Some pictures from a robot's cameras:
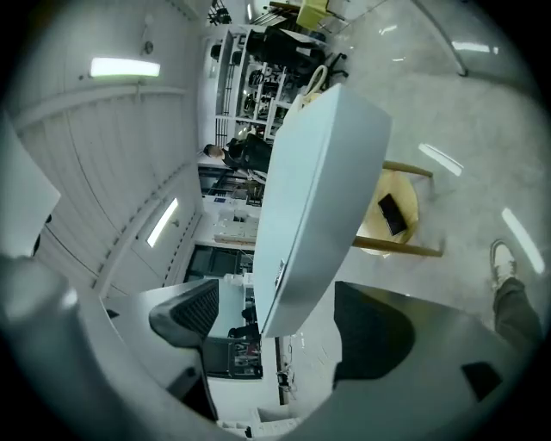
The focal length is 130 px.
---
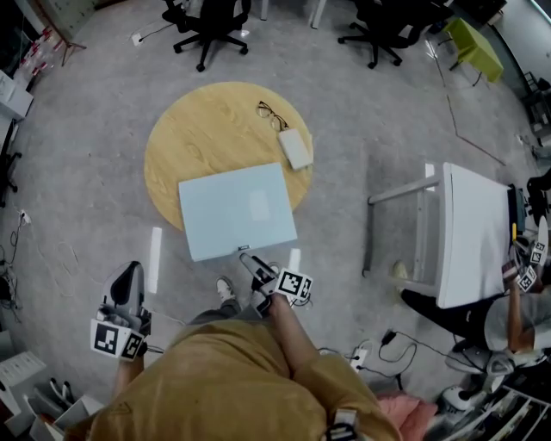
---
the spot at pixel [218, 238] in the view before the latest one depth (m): 3.8
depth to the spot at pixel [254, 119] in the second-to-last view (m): 2.4
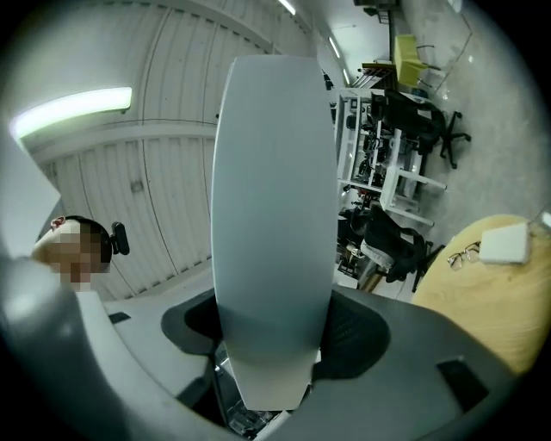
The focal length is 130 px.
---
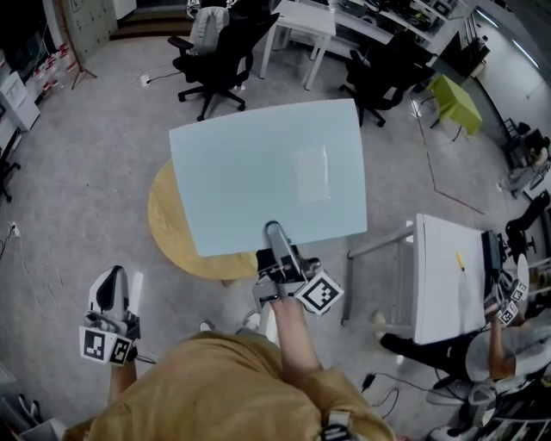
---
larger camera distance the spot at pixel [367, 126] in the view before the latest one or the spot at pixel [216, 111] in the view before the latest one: spot at pixel [367, 126] in the view before the latest one
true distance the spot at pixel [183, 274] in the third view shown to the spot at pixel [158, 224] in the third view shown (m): 0.9
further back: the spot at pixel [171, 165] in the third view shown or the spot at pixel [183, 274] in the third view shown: spot at pixel [183, 274] in the third view shown
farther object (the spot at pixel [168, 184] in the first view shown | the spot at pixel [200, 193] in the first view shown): spot at pixel [200, 193] in the first view shown
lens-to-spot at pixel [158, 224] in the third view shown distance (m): 1.4
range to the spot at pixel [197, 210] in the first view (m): 4.7
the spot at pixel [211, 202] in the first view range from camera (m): 5.4
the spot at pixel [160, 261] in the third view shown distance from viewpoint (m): 1.5
